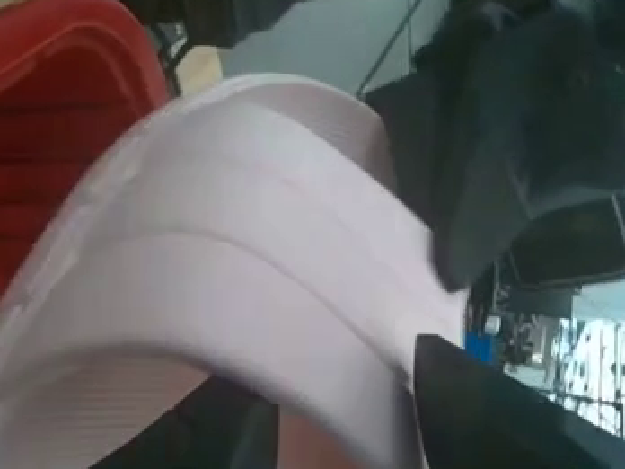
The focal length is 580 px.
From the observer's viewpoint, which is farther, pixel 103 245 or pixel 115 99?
pixel 115 99

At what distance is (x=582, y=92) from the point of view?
0.559ft

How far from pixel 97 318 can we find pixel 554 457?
7.0 cm

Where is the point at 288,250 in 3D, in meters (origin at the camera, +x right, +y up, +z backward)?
(-0.005, -0.003, -0.110)

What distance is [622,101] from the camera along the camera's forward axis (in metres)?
0.172

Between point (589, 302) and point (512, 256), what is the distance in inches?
179.99

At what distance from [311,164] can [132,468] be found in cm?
8.3

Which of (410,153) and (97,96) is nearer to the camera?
(410,153)

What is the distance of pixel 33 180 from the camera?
352 millimetres

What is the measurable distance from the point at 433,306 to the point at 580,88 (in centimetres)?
8.2

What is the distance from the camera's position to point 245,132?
0.430 ft

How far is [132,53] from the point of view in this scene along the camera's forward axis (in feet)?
0.907

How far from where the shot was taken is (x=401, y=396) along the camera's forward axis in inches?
4.13

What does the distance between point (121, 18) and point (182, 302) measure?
8.52 inches

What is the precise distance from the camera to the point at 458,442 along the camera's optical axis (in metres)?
0.083

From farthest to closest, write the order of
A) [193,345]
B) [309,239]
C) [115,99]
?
1. [115,99]
2. [309,239]
3. [193,345]

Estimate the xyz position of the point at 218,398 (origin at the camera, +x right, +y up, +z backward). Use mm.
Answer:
(-14, -24, -83)

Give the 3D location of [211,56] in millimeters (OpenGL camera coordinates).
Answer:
(-120, 208, -691)

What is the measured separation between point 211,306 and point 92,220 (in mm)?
35

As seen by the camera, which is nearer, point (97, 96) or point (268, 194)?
point (268, 194)

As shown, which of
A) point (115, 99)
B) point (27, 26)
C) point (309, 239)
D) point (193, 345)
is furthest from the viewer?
point (115, 99)

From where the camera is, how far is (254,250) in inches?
4.20

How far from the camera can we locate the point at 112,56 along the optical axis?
0.903ft
